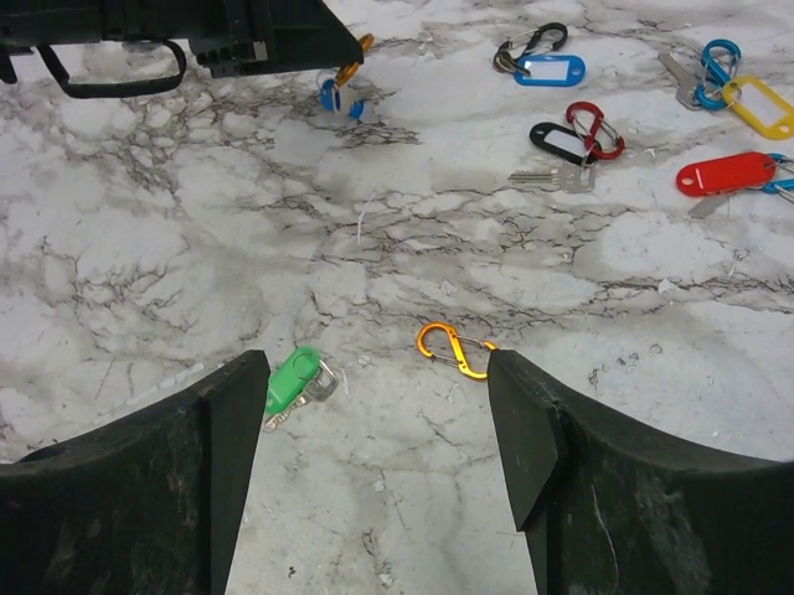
[request] Tell the distance of the fingers tips to the orange clip at <455, 340>. [centimetres] Return JSON.
[reply] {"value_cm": 14.0}
[request] How far left or right of the fingertips is the green-tagged key in centimetres? Return JSON. Count right as positive.
[reply] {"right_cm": -5.7}
[request] Tell me how much farther the gripper must advance to line up with the green-tagged key. [centimetres] Return JSON.
[reply] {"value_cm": 7.0}
[request] Left or right of the claw is the red clip at <583, 105>? Return JSON.
[reply] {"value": "right"}
[request] How deep is the red clip at <583, 105> relative to the fingertips, in the gripper's pointing direction in centimetres? Return JSON.
[reply] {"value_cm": 22.1}
